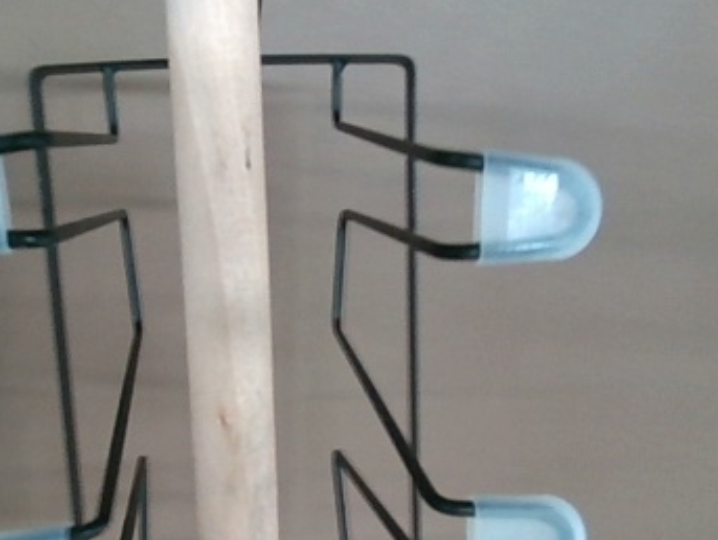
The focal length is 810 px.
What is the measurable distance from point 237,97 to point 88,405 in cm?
31.8

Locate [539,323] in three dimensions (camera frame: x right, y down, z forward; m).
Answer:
(0.097, 0.030, 0.449)

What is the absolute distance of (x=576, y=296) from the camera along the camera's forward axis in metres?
0.451

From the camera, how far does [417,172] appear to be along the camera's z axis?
41.0cm

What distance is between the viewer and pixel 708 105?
441 millimetres

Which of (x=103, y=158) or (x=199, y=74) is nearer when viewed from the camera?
(x=199, y=74)

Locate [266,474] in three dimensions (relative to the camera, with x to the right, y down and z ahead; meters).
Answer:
(-0.015, 0.033, 0.129)

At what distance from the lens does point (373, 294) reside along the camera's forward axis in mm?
423

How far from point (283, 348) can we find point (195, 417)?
0.956 ft

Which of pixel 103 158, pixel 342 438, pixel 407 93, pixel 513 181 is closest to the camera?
pixel 513 181

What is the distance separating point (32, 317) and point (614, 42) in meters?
0.313

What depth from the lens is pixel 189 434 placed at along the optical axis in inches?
16.44

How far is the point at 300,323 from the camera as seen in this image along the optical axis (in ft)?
1.367

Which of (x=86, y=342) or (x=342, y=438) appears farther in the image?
(x=342, y=438)

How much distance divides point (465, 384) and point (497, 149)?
126 mm

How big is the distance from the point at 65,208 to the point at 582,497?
1.117 feet

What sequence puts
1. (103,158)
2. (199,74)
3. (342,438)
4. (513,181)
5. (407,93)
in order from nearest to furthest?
(199,74)
(513,181)
(103,158)
(407,93)
(342,438)

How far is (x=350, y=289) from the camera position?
41.9 cm

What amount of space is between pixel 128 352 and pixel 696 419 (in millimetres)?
336

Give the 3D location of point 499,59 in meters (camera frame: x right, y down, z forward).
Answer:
(0.066, -0.100, 0.406)

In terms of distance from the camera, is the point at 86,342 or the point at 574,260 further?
the point at 574,260

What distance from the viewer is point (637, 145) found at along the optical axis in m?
0.437

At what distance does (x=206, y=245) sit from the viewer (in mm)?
122
